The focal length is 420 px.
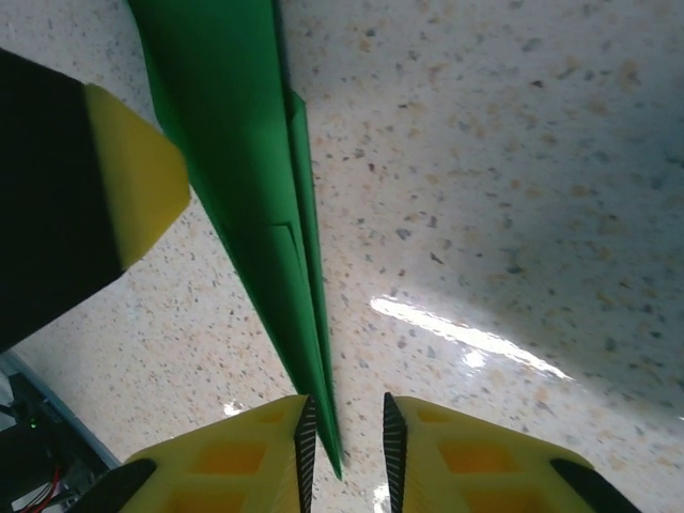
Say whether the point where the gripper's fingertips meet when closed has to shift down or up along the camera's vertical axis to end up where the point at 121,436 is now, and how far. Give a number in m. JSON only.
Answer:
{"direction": "down", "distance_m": 0.095}

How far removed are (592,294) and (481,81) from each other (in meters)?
0.055

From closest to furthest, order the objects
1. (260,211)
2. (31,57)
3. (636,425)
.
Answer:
1. (636,425)
2. (260,211)
3. (31,57)

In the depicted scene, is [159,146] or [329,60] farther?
[329,60]

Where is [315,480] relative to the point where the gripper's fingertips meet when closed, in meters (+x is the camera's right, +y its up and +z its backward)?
(-0.013, -0.057, -0.080)

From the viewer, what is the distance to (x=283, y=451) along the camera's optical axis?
65mm

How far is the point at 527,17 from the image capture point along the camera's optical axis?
0.089 m

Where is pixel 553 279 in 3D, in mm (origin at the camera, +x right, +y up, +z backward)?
(49, -4, -98)

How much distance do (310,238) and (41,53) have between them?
8.65 inches

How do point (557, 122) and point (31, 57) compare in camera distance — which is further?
point (31, 57)

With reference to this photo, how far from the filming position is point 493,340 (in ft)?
0.363

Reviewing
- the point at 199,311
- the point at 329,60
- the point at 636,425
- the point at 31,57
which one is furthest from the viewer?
the point at 31,57

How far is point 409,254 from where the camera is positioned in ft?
0.395

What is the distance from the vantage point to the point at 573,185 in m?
0.091

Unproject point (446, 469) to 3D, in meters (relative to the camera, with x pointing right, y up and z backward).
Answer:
(0.015, -0.030, -0.061)

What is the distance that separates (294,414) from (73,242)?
0.052 metres

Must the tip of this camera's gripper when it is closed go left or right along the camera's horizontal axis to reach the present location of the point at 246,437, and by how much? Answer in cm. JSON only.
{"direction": "left", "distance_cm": 1.8}

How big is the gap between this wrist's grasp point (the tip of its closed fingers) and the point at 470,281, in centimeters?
4.7

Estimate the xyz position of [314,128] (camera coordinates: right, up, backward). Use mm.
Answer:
(-9, 41, -131)

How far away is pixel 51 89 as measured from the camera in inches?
2.86

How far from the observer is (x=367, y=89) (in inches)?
4.57

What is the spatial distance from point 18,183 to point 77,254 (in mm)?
15

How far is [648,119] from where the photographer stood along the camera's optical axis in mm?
80

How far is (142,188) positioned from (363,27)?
0.072 metres

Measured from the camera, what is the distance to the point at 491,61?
95 millimetres

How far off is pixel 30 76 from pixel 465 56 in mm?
88
